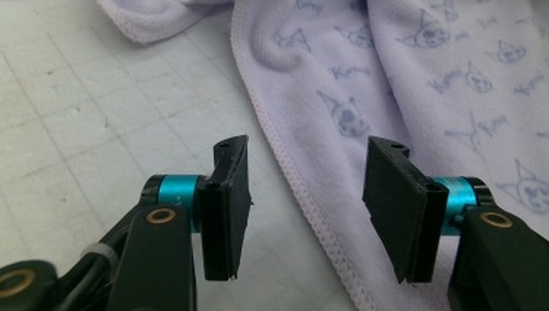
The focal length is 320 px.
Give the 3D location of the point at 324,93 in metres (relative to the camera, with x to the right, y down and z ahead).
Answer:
(0.025, -0.031, 0.159)

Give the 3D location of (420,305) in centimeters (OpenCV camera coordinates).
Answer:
(4.3, 4.4, 9.4)

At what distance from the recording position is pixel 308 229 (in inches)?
4.74

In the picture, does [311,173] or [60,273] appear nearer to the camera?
[60,273]

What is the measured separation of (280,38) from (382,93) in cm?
6.5

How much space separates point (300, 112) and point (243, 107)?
0.027 metres

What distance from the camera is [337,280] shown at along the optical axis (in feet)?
0.366

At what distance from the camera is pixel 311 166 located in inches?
5.32

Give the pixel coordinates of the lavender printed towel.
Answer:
[437,74]

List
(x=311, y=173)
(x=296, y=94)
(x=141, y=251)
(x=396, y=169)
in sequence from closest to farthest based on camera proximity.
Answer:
(x=141, y=251) → (x=396, y=169) → (x=311, y=173) → (x=296, y=94)

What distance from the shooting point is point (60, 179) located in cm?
11.1

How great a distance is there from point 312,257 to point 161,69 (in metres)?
0.111

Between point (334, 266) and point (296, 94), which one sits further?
point (296, 94)

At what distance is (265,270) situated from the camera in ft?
0.355

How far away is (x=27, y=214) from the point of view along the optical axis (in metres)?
0.102

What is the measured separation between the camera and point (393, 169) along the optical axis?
0.271 feet

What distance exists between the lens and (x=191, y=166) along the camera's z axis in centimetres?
12.5

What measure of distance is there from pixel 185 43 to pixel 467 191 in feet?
0.487
